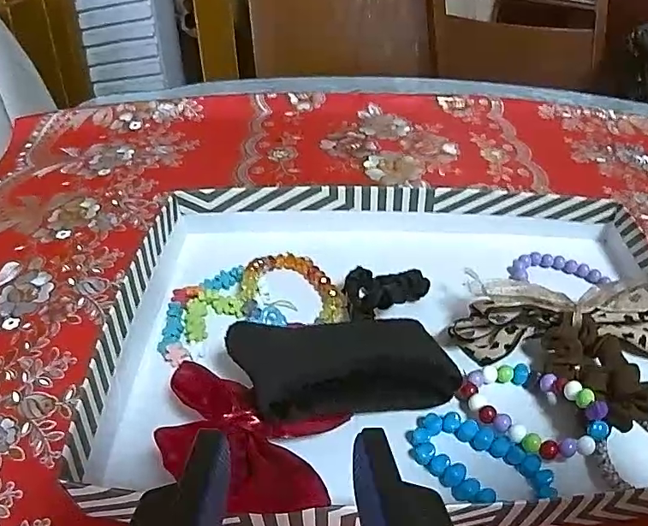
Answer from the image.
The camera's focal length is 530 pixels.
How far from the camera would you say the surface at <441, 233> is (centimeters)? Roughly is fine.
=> Around 37 cm.
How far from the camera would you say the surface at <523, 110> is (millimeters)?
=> Around 564 mm.
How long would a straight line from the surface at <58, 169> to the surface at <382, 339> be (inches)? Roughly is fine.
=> Around 16 in.
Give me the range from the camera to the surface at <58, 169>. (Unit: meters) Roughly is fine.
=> Around 0.48 m.
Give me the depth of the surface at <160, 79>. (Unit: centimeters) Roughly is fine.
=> Around 112 cm.
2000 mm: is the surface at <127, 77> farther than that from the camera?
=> No.
